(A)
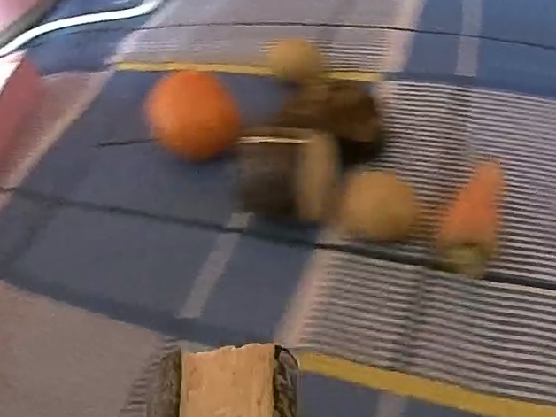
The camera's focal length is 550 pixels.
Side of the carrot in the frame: right.
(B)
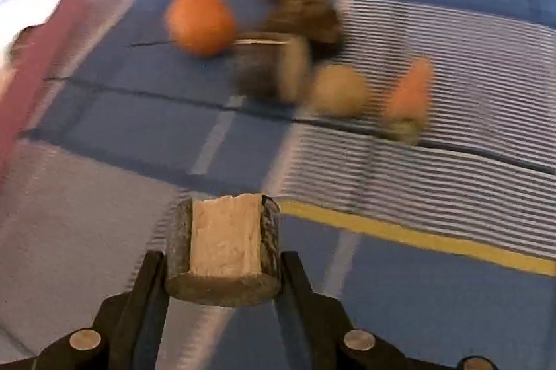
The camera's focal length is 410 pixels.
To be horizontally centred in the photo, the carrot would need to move left.
